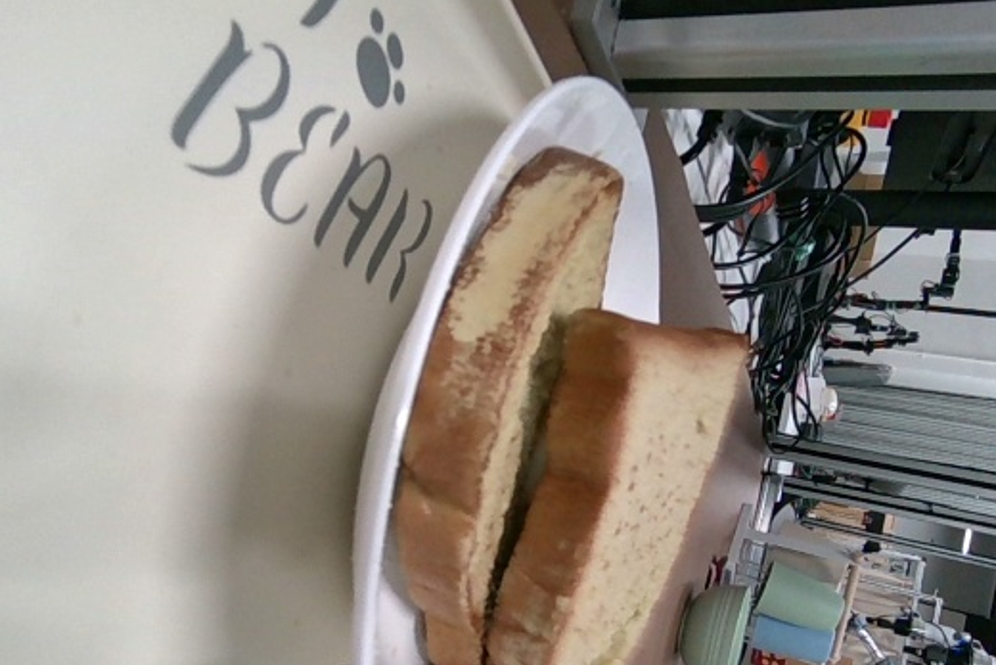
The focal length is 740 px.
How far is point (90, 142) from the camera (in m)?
0.110
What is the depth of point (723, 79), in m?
0.274
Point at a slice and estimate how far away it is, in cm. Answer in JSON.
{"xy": [539, 263], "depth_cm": 14.5}
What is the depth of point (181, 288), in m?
0.129
